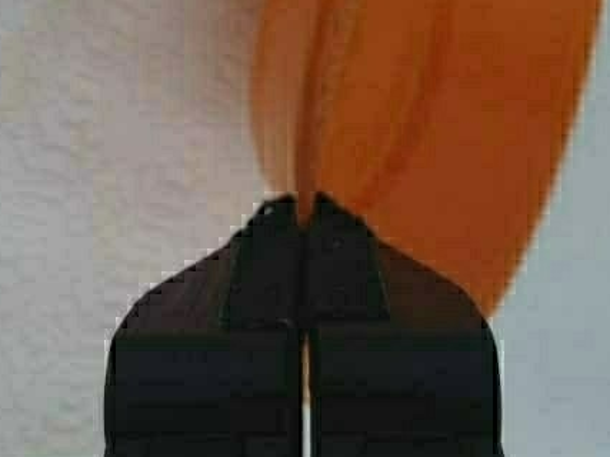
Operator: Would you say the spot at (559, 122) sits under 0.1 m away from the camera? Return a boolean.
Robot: False
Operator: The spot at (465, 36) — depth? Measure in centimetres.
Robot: 25.1
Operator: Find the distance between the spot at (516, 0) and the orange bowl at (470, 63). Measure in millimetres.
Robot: 21
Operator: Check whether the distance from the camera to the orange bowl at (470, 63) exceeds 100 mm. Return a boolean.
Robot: True
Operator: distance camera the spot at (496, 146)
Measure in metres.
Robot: 0.259
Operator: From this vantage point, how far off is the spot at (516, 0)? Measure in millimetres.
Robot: 249
